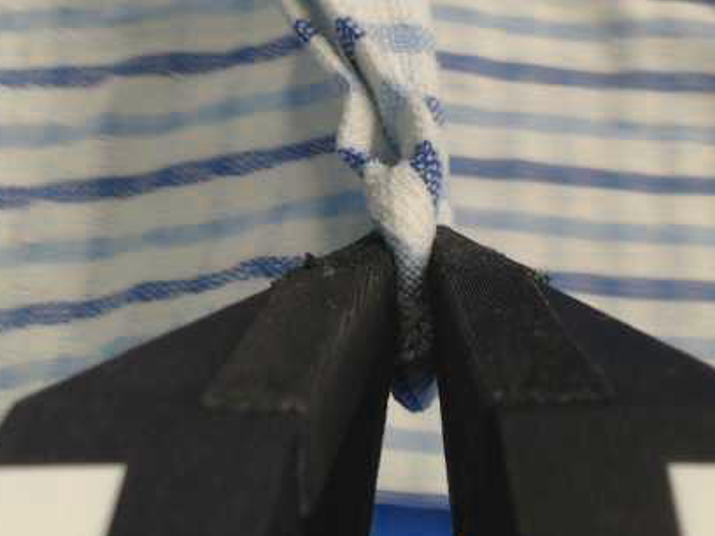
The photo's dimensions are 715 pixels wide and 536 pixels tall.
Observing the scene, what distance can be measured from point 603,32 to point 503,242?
0.063 m

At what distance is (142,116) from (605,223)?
110mm

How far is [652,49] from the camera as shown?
10.70 inches

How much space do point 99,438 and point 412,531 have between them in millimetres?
166

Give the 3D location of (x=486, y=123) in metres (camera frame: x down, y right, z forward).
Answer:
(-0.035, 0.031, 0.268)

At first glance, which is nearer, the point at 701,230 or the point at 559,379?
the point at 559,379

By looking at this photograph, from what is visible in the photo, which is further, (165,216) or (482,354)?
(165,216)

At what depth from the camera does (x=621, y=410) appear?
92 mm

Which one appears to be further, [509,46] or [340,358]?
[509,46]

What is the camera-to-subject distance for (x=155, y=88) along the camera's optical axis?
0.256 metres

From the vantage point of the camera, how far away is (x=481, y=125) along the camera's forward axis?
0.878 ft

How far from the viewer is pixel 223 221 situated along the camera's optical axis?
0.234m

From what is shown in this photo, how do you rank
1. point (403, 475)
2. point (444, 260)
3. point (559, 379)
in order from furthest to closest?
point (403, 475)
point (444, 260)
point (559, 379)

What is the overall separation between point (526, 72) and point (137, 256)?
0.343 feet

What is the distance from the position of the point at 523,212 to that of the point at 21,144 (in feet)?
0.381

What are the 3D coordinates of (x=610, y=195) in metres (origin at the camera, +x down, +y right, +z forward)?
(-0.017, 0.060, 0.262)

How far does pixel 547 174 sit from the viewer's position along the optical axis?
0.864 ft

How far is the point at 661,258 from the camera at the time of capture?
257 mm

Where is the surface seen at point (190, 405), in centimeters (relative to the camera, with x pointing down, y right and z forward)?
(1.1, -1.4, 9.4)

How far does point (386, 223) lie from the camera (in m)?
0.136

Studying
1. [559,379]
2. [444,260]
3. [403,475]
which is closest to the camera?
[559,379]

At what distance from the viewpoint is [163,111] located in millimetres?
254
